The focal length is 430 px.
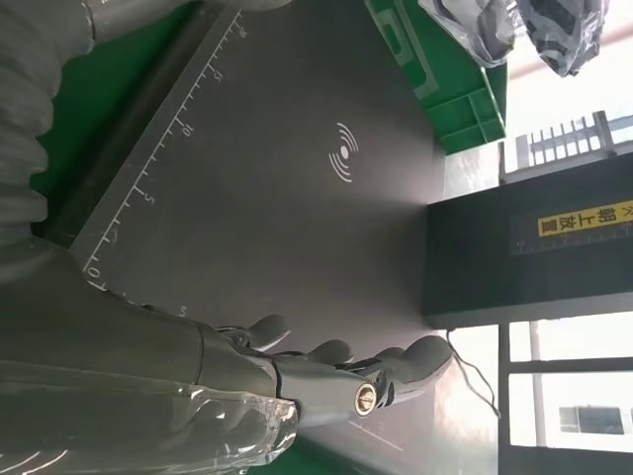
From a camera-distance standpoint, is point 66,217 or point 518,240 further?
point 518,240

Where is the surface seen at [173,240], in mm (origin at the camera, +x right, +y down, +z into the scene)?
(-71, 2, 215)

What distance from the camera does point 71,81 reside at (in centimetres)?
20.9

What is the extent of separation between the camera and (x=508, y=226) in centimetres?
41.3

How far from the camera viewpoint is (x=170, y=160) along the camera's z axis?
22.3 centimetres

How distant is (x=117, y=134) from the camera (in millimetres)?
211

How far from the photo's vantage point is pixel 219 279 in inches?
9.13

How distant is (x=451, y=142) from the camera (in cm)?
59.6

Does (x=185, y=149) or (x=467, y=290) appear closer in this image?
(x=185, y=149)

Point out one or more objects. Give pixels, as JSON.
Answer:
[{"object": "plate", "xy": [315, 217]}]

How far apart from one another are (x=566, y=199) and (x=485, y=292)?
118mm

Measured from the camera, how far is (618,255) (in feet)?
1.112

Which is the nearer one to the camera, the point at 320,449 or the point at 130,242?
the point at 130,242

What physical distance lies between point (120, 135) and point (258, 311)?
0.387ft

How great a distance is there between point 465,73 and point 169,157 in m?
0.422

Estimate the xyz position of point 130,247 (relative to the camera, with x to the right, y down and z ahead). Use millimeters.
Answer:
(-84, 5, 195)

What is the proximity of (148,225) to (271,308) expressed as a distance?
0.294 feet

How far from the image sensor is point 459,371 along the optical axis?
1.816 ft
